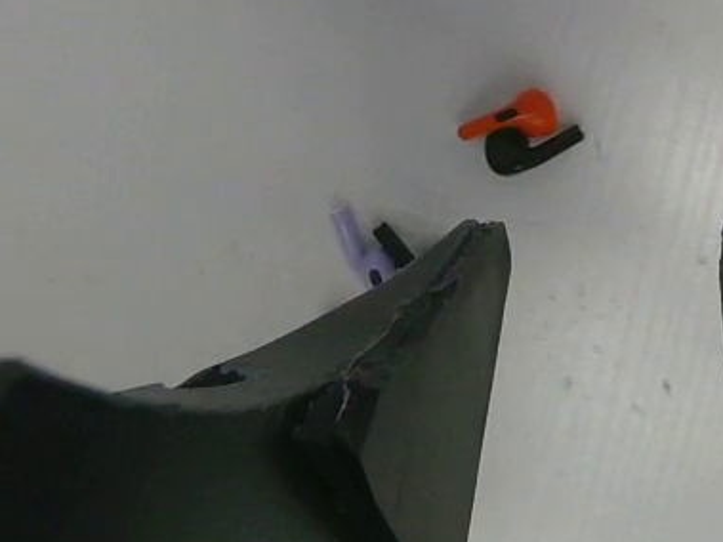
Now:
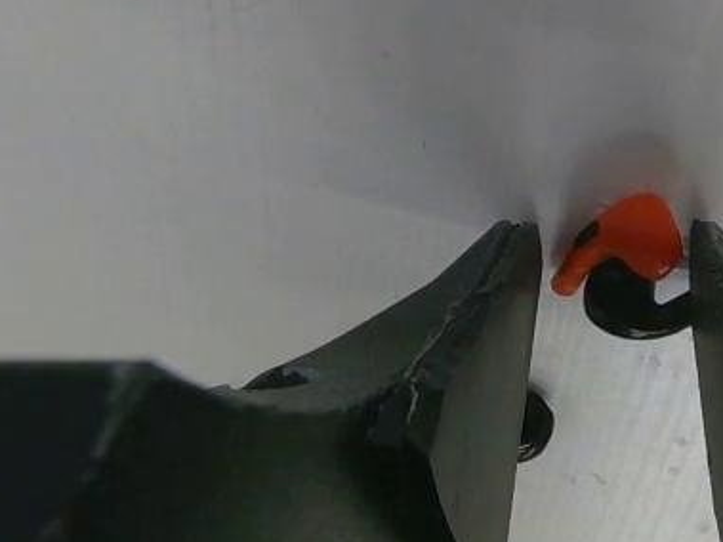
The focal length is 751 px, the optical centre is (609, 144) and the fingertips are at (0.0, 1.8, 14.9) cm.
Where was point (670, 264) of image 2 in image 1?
[549, 130]
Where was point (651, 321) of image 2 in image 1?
[528, 154]
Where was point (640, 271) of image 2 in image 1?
[525, 127]
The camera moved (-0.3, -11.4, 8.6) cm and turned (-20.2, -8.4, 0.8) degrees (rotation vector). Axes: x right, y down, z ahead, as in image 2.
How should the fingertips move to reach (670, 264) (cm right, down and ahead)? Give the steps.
Match in image 1: (549, 130)
Lens distortion: small
With the camera's turn undone = (549, 130) rotated by (20.2, 8.4, -0.8) degrees = (658, -149)
Shift in y = -149 − 264 = -413 px
Pixels from centre = -149 − 144 = -293 px
Depth = (focal length × move down − pixels from centre × move ahead) ÷ shift = (751 × (-11.4) − (-293) × 8.6) ÷ (-413) = (-8561.4 − (-2519.8)) ÷ (-413) = -6041.6 ÷ (-413) = 14.6 cm
Right of the camera = (x − centre x) × depth ÷ focal length = (670 − 609) × 14.6 ÷ 751 = 1.2 cm
Down from the camera = (y − centre y) × depth ÷ focal length = (264 − 144) × 14.6 ÷ 751 = 2.3 cm
From the fingertips = (right, down, depth) − fingertips = (1.2, 2.3, 14.6) − (0.0, 1.8, 14.9) = (1.2, 0.5, -0.3) cm
Would the fingertips close on that exact spot? yes
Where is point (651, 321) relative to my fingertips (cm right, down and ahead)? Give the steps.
Match in image 1: (528, 154)
Lens distortion: small
With the camera's turn undone = (528, 154) rotated by (20.2, 8.4, -0.8) degrees = (636, -120)
Shift in y = -120 − 321 = -441 px
Pixels from centre = -120 − 144 = -264 px
Depth = (focal length × move down − pixels from centre × move ahead) ÷ shift = (751 × (-11.4) − (-264) × 8.6) ÷ (-441) = (-8561.4 − (-2270.4)) ÷ (-441) = -6291 ÷ (-441) = 14.3 cm
Right of the camera = (x − centre x) × depth ÷ focal length = (651 − 609) × 14.3 ÷ 751 = 0.8 cm
Down from the camera = (y − centre y) × depth ÷ focal length = (321 − 144) × 14.3 ÷ 751 = 3.4 cm
From the fingertips = (right, down, depth) − fingertips = (0.8, 3.4, 14.3) − (0.0, 1.8, 14.9) = (0.8, 1.6, -0.6) cm
Would the fingertips close on that exact spot? yes
